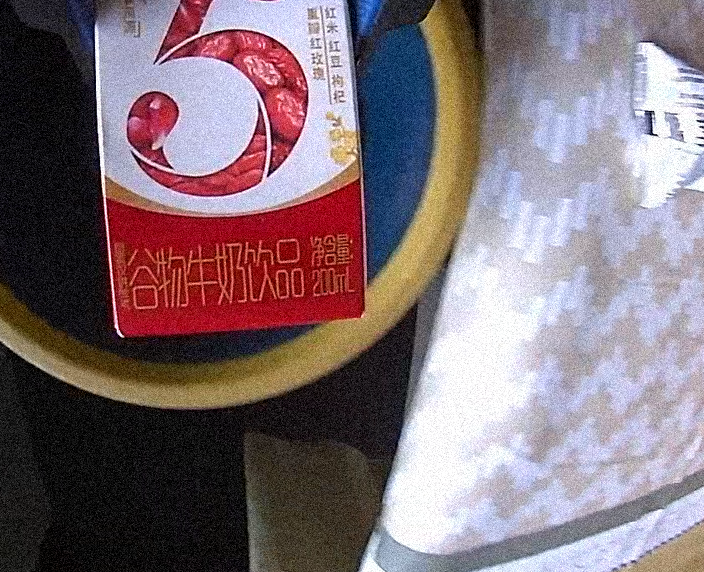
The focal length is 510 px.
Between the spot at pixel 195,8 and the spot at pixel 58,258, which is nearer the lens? The spot at pixel 195,8
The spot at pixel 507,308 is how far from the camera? 18 cm
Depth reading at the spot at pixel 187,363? 21 cm
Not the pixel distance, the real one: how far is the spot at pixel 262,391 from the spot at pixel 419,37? 16 cm
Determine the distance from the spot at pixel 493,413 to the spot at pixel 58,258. 20 cm
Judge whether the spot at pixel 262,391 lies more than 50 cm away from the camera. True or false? False
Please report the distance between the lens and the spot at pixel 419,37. 19 cm
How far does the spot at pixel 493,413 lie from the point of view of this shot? 19 cm
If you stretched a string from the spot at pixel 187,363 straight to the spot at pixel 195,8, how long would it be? 16 cm
